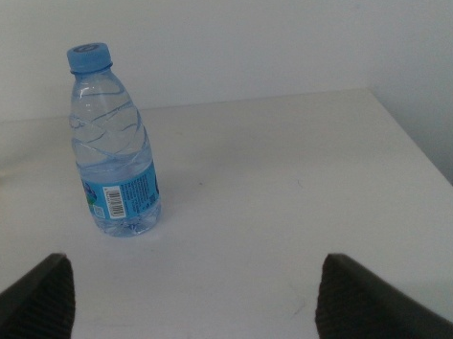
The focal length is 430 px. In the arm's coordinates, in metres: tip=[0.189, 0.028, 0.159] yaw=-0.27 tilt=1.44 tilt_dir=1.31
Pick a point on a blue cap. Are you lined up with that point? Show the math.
Blue cap: pixel (88, 56)
Going straight down, the gripper lands: below the image
Offset right in the image ~ -0.068 m
Offset up in the image ~ 0.225 m
Image right, in the arm's axes = (cos(yaw), sin(yaw)) = (cos(-0.27), sin(-0.27)) = (0.964, -0.267)
Image up, in the arm's axes = (-sin(yaw), cos(yaw)) = (0.267, 0.964)
Move = offset right * image right + offset up * image up = -0.068 * (0.964, -0.267) + 0.225 * (0.267, 0.964) = (-0.005, 0.235) m
New position = tip + move = (0.189, 0.028) + (-0.005, 0.235) = (0.184, 0.263) m
Length of the move = sqrt((-0.005)**2 + 0.235**2) = 0.235 m
Lined up (within 0.02 m)? 0.235 >= 0.02, so no
